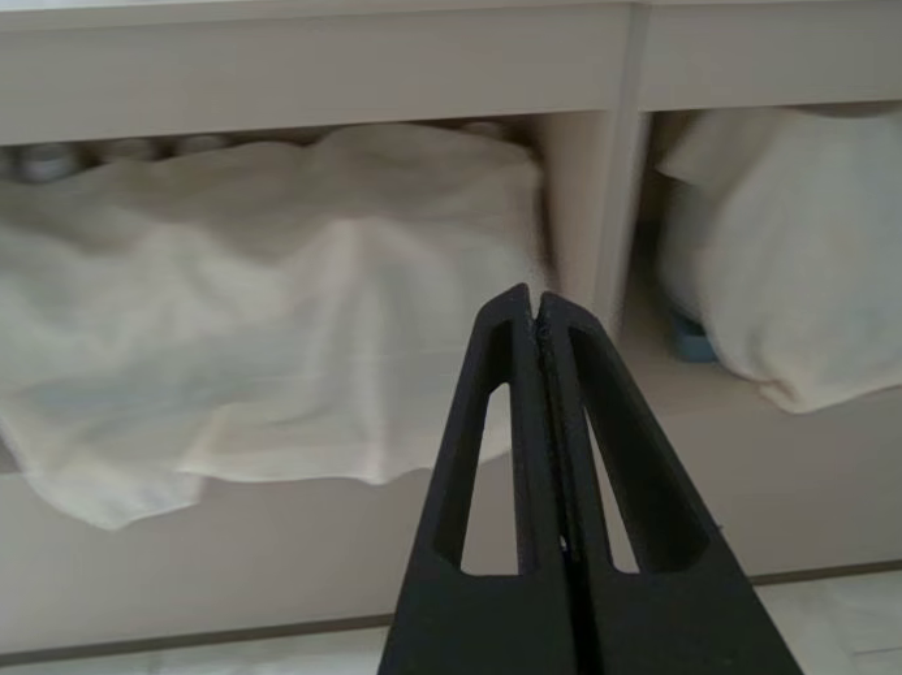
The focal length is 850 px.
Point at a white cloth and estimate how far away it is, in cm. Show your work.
Pixel: (191, 314)
Opposite edges: (207, 153), (248, 480)
Span in pixels = √((248 - 207)² + (480 - 153)²) = 330 px
Physical span ≈ 37.8 cm
Distance from the camera = focal length · physical span / span in pixels = 850 · 37.8 / 330 = 97.4 cm
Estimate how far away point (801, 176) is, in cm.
88.8
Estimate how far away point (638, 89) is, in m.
0.70
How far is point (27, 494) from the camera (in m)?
0.93
